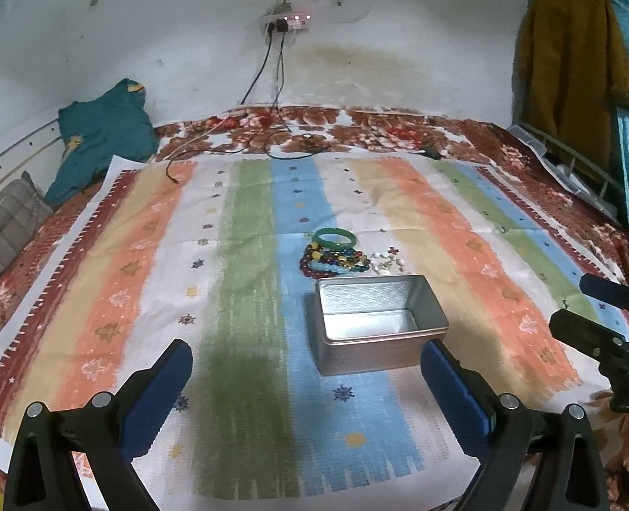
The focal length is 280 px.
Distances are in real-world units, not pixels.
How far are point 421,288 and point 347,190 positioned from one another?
14.23 inches

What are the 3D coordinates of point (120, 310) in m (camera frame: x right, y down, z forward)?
(-0.289, 0.079, 0.342)

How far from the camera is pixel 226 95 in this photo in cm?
94.9

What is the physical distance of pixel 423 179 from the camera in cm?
73.3

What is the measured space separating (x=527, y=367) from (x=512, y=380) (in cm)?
4.7

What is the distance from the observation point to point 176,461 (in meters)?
0.198

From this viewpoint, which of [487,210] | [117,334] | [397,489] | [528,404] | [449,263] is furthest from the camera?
[487,210]

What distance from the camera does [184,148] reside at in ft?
2.716

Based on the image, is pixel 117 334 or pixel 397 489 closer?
pixel 397 489

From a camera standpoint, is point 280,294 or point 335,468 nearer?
point 335,468

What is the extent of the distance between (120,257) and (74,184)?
1.548ft

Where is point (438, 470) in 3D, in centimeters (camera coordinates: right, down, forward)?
(12.3, 20.6, 19.3)

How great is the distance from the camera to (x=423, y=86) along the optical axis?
1005mm

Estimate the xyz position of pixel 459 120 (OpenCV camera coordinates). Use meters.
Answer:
(0.676, -0.631, 1.074)

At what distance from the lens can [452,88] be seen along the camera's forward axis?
3.306 feet

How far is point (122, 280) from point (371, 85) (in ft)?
3.651

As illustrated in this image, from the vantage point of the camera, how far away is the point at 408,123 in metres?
1.018

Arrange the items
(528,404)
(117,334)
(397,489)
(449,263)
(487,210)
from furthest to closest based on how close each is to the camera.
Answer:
1. (487,210)
2. (449,263)
3. (117,334)
4. (528,404)
5. (397,489)

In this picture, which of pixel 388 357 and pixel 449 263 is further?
pixel 449 263

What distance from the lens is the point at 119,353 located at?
285 millimetres

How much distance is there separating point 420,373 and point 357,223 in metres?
0.312

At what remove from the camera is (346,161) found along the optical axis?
787mm

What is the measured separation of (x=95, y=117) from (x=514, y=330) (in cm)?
138.2
